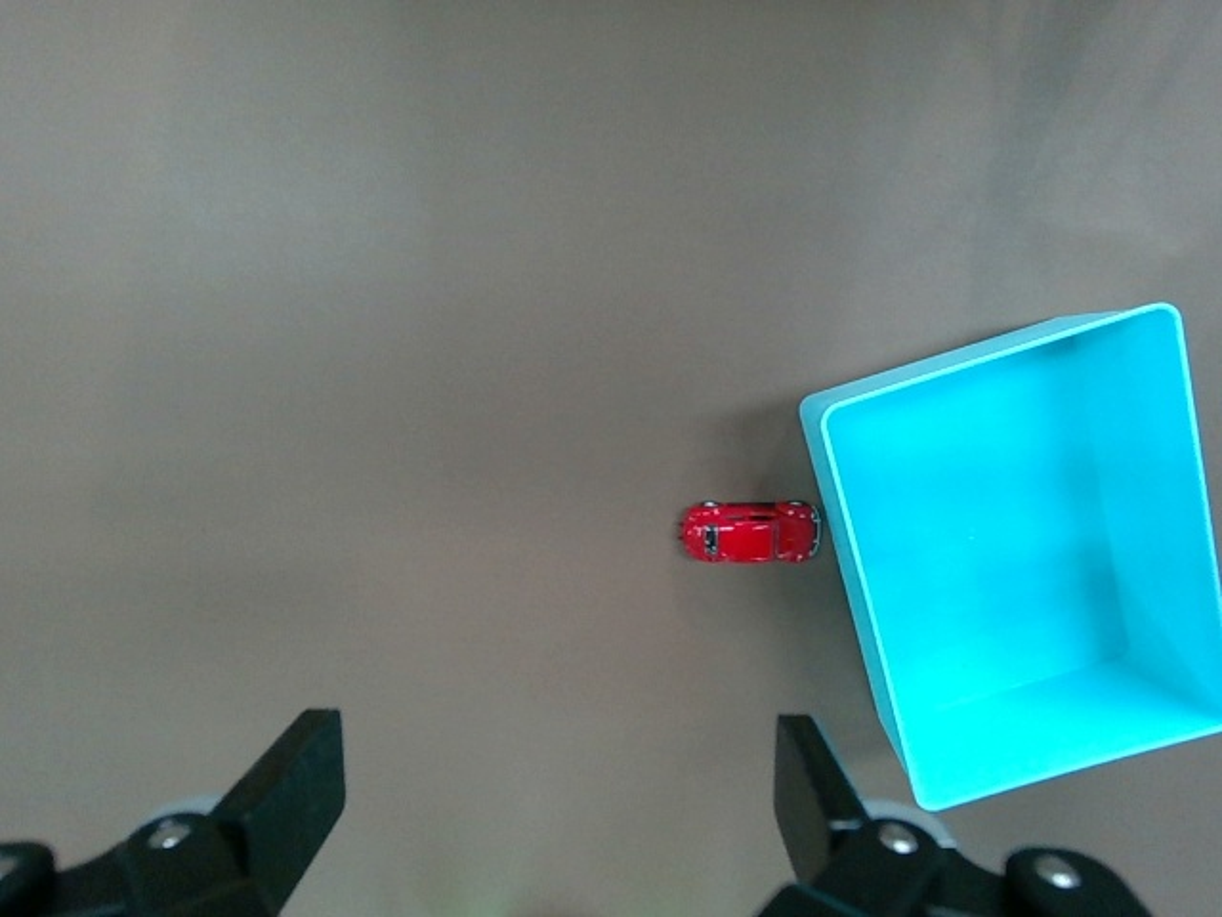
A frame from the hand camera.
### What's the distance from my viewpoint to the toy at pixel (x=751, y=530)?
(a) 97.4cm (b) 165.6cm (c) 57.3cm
(c)

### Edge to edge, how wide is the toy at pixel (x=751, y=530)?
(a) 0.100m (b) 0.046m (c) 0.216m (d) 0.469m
(b)

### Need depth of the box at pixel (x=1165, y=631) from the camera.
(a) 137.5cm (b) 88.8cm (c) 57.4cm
(c)

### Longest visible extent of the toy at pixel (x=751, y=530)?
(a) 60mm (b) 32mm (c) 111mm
(c)

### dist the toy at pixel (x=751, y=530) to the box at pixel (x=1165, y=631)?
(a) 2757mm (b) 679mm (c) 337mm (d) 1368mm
(c)

